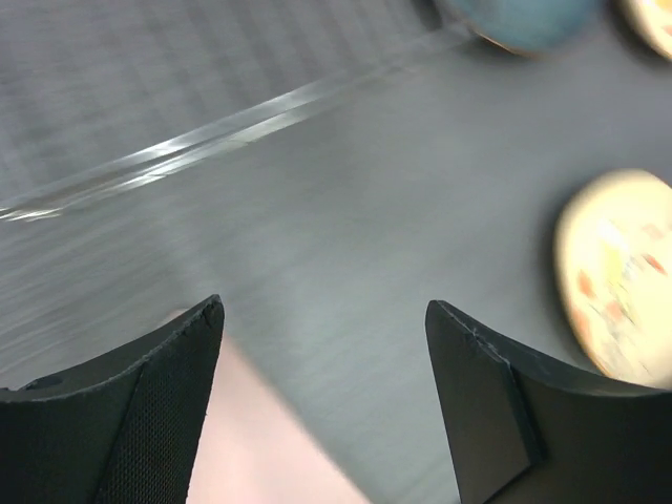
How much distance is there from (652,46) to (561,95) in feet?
0.419

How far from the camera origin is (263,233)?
299mm

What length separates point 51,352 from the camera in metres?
0.249

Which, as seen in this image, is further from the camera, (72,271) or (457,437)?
(72,271)

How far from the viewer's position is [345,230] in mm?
320

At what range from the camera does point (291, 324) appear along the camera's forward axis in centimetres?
29.9

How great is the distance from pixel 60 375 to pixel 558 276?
1.313ft

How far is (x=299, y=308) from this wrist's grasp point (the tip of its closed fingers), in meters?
0.156

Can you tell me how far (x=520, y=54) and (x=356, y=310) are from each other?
29.9 cm

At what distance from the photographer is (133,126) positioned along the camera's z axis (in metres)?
0.278

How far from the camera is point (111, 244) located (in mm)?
267

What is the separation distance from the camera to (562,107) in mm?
409

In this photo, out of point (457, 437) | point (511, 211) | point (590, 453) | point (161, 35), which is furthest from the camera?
point (511, 211)

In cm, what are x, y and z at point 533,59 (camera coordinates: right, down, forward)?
(19.4, -19.3, 40.3)

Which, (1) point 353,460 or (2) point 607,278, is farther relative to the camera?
(2) point 607,278

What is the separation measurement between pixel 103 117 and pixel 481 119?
1.006ft

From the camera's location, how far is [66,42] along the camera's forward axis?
0.884 feet

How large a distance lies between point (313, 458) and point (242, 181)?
0.198 metres

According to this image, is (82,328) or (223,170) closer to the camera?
(82,328)

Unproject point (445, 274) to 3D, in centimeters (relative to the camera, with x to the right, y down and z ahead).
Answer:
(9.1, 1.7, 34.4)

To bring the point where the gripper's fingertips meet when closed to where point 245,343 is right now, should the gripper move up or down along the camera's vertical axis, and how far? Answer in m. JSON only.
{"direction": "down", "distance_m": 0.044}

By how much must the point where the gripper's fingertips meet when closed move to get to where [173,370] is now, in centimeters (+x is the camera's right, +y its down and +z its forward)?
(-3.6, 1.0, -4.9)

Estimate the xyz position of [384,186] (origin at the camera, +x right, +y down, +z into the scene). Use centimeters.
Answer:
(3.9, -5.5, 33.5)

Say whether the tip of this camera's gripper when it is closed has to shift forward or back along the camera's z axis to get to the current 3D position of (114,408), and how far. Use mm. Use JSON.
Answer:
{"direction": "back", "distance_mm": 77}

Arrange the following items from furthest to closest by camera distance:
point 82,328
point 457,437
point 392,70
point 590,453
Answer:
point 392,70, point 82,328, point 457,437, point 590,453

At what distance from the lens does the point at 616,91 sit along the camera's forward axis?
0.437 metres

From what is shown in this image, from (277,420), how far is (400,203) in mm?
189
